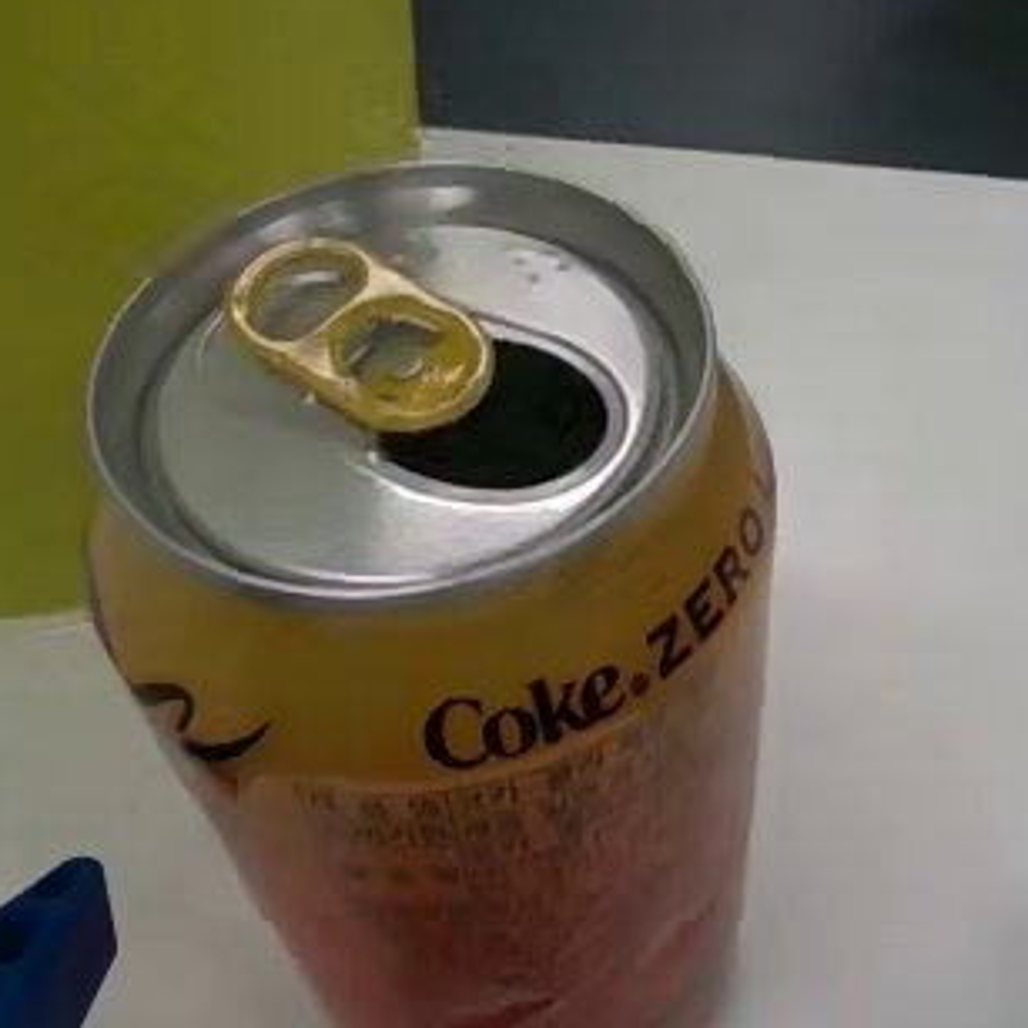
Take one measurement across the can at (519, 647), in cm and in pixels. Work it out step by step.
True size ≈ 6.0 cm
Endpoints: (105, 647), (765, 647)
Size in the image = 765 - 105 = 660 px
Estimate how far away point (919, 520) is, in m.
0.261
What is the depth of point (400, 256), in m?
0.126
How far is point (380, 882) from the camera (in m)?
0.120
